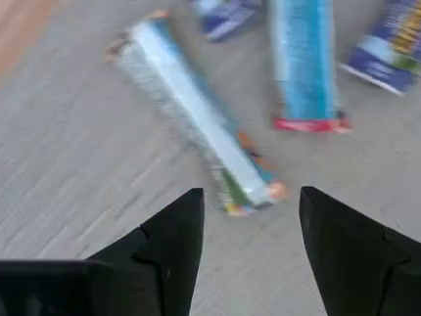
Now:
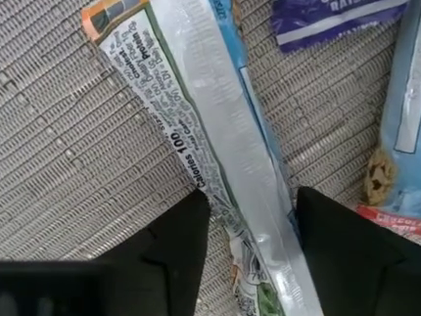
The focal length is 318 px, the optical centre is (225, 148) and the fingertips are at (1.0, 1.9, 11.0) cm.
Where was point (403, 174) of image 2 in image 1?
[288, 95]
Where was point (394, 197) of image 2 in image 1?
[289, 109]
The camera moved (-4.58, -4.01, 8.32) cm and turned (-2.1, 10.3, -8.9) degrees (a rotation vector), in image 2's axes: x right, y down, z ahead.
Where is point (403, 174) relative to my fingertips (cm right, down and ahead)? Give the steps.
Same point in image 1: (288, 95)
Lens distortion: small
Corrected for the turn = (288, 95) rotated by (2.1, -10.3, 8.9) degrees = (239, 90)
Parallax in x = 239 - 403 = -164 px
Pixels from centre = 239 - 225 = 14 px
Depth = (focal length * move right - pixels from centre * move ahead) / parallax = (318 * (-4.58) - 14 * 8.32) / (-164) = (-1456.44 - 116.48) / (-164) = -1572.92 / (-164) = 9.6 cm
Right of the camera = (x - centre x) * depth / focal length = (403 - 225) * 9.6 / 318 = 5.4 cm
Down from the camera = (y - centre y) * depth / focal length = (174 - 148) * 9.6 / 318 = 0.8 cm
From the fingertips = (right, down, depth) - fingertips = (5.4, 0.8, 9.6) - (1.0, 1.9, 11.0) = (4.4, -1.1, -1.4) cm
If I closed now, would that point be between the fingertips? maybe
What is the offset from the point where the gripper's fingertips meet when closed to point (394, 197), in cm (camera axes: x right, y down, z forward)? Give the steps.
Same point in image 1: (289, 109)
Lens distortion: small
Corrected for the turn = (289, 109) rotated by (2.1, -10.3, 8.9) degrees = (237, 104)
Parallax in x = 237 - 394 = -157 px
Pixels from centre = 237 - 225 = 12 px
Depth = (focal length * move right - pixels from centre * move ahead) / parallax = (318 * (-4.58) - 12 * 8.32) / (-157) = (-1456.44 - 99.84) / (-157) = -1556.28 / (-157) = 9.9 cm
Right of the camera = (x - centre x) * depth / focal length = (394 - 225) * 9.9 / 318 = 5.3 cm
Down from the camera = (y - centre y) * depth / focal length = (197 - 148) * 9.9 / 318 = 1.5 cm
From the fingertips = (right, down, depth) - fingertips = (5.3, 1.5, 9.9) - (1.0, 1.9, 11.0) = (4.3, -0.4, -1.1) cm
If I closed now, would that point be between the fingertips? maybe
